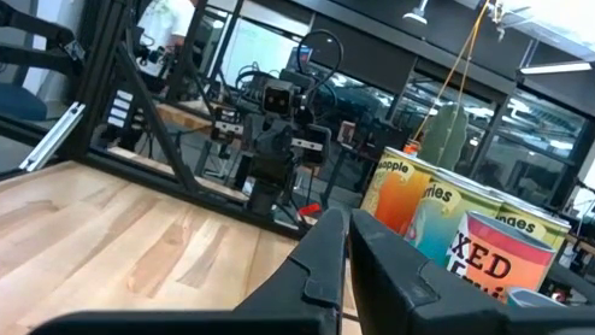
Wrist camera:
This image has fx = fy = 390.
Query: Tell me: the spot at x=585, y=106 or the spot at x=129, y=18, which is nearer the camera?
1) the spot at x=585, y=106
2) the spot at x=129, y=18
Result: 2
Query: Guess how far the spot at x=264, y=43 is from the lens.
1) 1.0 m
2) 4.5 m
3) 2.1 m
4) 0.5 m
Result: 2
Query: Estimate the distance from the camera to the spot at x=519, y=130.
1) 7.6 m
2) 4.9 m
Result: 2
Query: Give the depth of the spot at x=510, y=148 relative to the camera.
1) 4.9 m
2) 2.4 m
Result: 1
